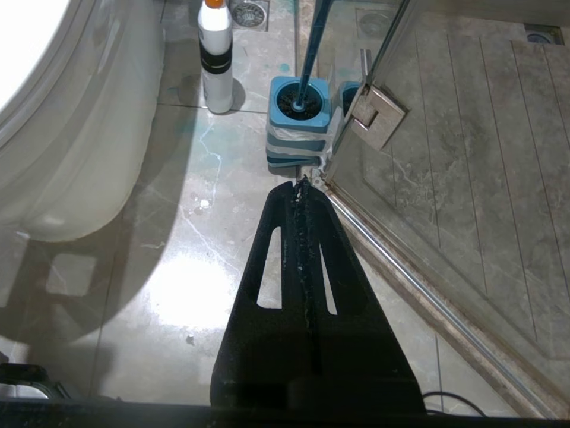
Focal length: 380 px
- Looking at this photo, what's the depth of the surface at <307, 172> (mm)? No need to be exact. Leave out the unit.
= 739
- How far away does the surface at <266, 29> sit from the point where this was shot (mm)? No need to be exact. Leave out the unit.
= 896
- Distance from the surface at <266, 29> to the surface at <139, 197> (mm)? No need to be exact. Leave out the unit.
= 498
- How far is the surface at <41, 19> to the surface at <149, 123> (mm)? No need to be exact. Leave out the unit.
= 455
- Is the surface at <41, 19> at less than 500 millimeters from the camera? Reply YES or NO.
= YES
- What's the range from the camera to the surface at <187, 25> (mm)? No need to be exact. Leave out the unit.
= 880
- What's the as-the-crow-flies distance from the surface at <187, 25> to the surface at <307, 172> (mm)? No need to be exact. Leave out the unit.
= 475
